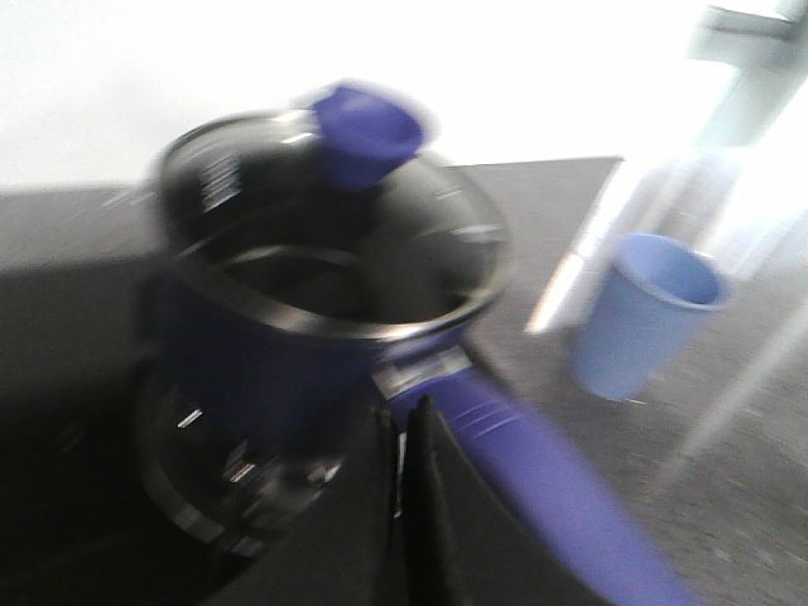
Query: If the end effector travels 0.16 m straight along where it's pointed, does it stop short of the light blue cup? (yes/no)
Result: Yes.
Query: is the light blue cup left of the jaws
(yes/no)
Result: No.
